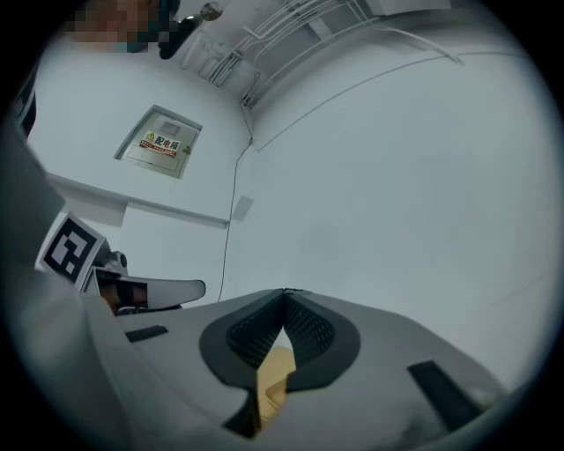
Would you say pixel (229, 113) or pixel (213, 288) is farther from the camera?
pixel (229, 113)
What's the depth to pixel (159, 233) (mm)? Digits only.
593
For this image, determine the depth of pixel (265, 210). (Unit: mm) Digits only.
807
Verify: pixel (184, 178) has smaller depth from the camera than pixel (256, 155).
Yes.
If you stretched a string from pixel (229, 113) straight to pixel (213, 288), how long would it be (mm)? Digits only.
1593
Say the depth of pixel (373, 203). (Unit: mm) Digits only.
411
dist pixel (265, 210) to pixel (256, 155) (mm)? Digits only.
575
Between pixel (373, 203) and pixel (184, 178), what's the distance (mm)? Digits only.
1003
